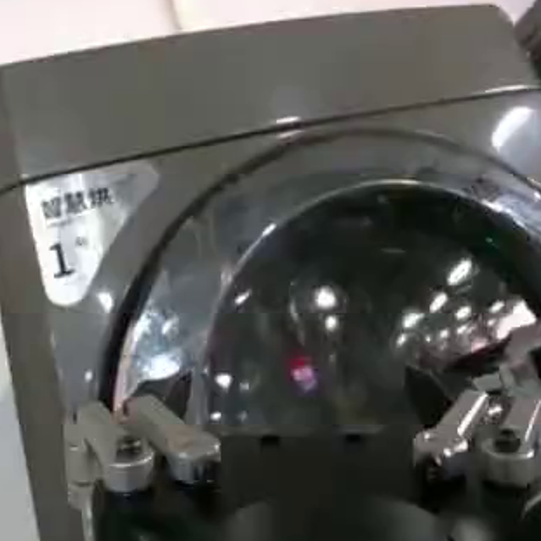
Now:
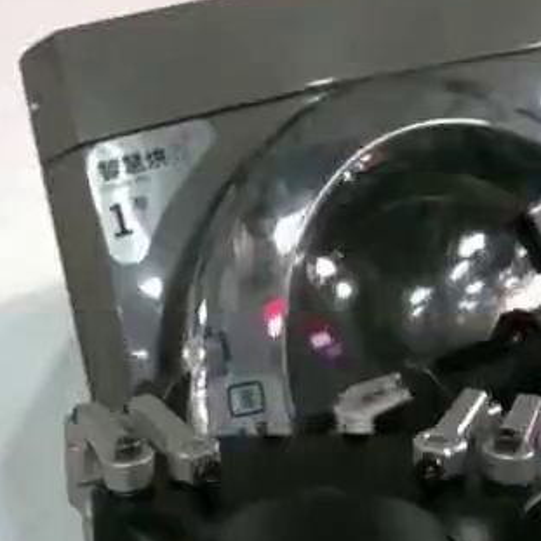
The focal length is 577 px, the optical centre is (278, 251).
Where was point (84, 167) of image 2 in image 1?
[25, 205]
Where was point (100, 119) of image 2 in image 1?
[44, 155]
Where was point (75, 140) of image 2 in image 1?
[17, 176]
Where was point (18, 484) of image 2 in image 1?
out of view
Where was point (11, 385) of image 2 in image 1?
out of view
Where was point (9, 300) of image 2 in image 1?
out of view
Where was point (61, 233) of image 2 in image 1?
out of view
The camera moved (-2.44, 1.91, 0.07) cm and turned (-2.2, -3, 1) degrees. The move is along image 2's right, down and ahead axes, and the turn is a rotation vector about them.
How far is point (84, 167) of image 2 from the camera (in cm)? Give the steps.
Match in image 1: (25, 205)
Lens distortion: small
Without the rotation = (25, 205) rotated by (2.2, 3, -1) degrees = (58, 188)
Disparity in x = 58 - 84 = -26 px
Pixels from centre = 58 - 278 = -220 px
Depth = (focal length · move right - pixels from centre · move ahead) / disparity = (577 · (-2.44) - (-220) · 0.07) / (-26) = (-1407.88 - (-15.4)) / (-26) = -1392.48 / (-26) = 53.6 cm
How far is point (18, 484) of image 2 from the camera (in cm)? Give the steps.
Match in image 1: out of view, so can't triangulate
Depth by eye ≈ 110.7 cm
